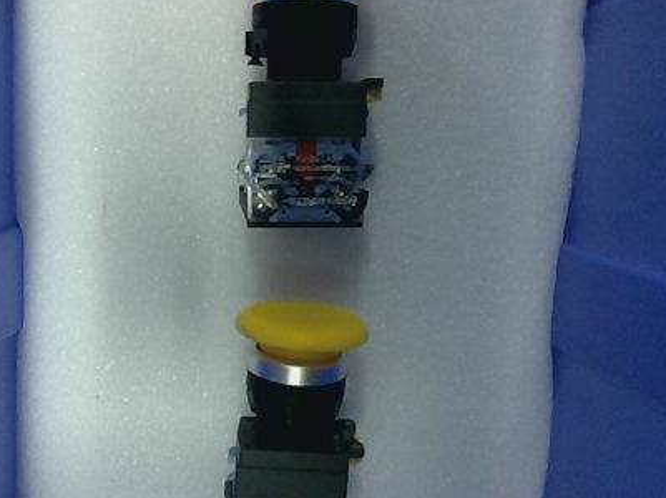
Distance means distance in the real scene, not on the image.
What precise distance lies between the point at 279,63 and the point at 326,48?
0.043 feet

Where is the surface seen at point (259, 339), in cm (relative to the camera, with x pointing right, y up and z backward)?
(-2.1, -2.6, -21.6)

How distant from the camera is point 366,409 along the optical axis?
0.249 m

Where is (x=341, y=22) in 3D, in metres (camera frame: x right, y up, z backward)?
(0.002, 0.060, -0.208)

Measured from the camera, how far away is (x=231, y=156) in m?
0.236

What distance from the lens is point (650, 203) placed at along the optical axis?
0.199 metres

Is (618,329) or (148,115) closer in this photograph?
(618,329)

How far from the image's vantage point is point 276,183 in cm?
20.9

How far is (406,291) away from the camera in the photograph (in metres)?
0.246

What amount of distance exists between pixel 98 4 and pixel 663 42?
154 millimetres

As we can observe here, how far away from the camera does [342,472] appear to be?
0.220 m

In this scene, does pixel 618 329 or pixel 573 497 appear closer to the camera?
pixel 618 329

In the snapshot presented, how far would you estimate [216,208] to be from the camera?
0.238 metres

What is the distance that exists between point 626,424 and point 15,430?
0.181 m

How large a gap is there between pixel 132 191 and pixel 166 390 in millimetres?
65

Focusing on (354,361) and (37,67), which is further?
(354,361)

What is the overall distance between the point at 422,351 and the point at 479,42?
0.096 m

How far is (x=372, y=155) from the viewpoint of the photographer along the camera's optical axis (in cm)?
24.0

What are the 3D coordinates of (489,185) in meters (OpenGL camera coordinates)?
(0.048, 0.020, -0.243)

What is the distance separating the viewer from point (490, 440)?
0.253 metres

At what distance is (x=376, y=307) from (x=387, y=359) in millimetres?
17
